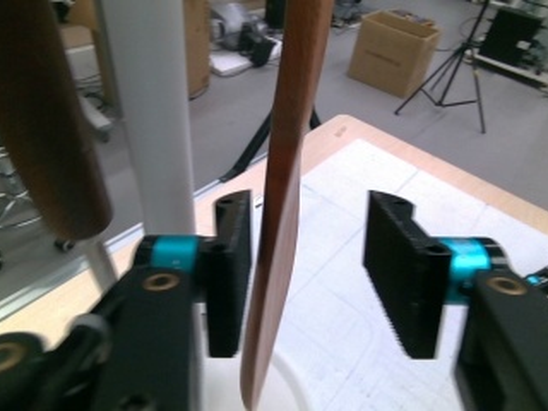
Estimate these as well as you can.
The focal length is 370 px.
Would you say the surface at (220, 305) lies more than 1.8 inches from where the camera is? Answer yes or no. Yes
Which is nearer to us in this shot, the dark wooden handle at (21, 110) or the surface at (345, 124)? dark wooden handle at (21, 110)
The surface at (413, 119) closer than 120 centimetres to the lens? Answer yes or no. No
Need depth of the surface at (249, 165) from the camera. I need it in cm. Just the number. 159.4
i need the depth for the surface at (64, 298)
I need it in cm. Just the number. 42.4
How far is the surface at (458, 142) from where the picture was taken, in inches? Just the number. 77.0
